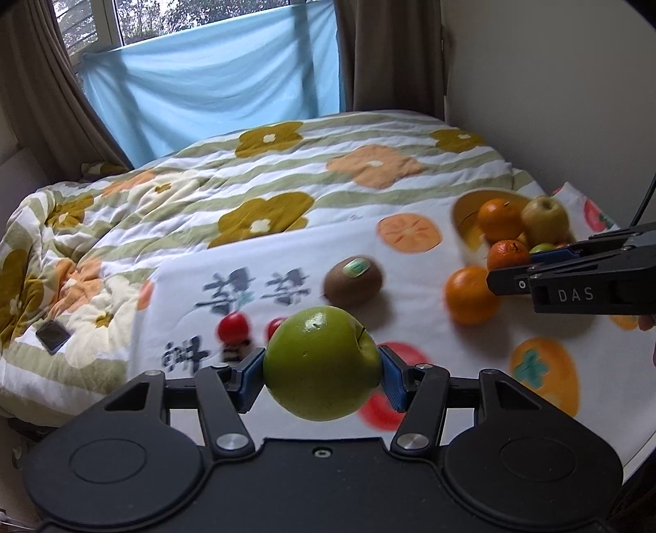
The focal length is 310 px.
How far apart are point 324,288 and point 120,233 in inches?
32.76

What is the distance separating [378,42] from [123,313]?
1454mm

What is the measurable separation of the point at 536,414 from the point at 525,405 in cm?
1.4

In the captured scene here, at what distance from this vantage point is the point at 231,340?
278 mm

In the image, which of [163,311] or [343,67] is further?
[343,67]

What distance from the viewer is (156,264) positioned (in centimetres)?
68.9

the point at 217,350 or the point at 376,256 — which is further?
the point at 376,256

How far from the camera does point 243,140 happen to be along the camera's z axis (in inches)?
43.10

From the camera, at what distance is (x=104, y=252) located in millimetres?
755

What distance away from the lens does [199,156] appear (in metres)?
1.07

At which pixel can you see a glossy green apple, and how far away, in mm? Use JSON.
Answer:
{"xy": [322, 363], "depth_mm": 114}

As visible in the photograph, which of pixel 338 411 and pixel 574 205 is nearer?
pixel 338 411

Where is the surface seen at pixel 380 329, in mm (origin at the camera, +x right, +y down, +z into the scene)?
(55, 42, 287)

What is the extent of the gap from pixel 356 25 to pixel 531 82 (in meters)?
0.79

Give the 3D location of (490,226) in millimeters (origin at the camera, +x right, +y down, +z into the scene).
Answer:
(202, -70, 323)

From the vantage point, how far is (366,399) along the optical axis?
12.5 centimetres

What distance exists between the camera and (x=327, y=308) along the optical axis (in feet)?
0.43

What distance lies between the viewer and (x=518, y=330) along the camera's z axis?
0.26 meters
